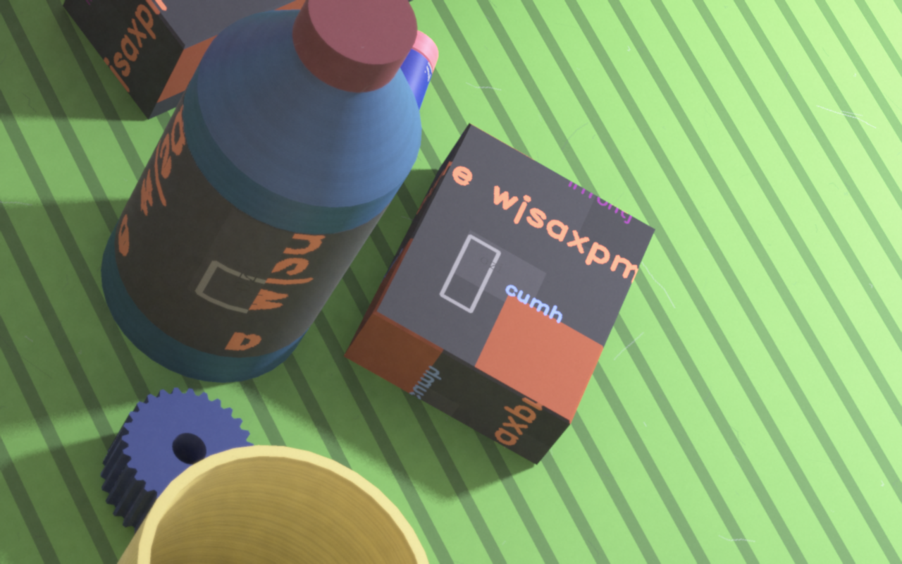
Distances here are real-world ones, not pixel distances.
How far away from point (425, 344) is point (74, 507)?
11.4cm

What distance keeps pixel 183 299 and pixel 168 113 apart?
9.4cm

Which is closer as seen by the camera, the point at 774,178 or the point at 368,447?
the point at 368,447

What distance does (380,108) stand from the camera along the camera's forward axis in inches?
31.24

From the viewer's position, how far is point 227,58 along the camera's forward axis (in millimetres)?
800

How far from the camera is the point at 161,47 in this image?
2.921ft

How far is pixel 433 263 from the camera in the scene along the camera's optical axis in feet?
2.917

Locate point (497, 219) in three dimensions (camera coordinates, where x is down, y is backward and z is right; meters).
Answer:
(-0.019, -0.906, 0.014)

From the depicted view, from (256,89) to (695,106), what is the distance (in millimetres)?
245

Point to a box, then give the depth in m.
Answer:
(502, 295), 0.892 m

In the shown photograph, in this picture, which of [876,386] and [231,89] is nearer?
[231,89]

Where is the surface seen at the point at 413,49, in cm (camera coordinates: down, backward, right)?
(-7.2, -94.0, -1.2)

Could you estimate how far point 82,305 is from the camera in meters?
0.869

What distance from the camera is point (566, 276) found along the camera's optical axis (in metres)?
0.905

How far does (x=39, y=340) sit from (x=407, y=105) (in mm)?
133

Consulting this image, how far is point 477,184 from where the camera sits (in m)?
0.911

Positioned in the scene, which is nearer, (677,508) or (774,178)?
(677,508)

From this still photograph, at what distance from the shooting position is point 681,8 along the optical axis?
101.8 centimetres
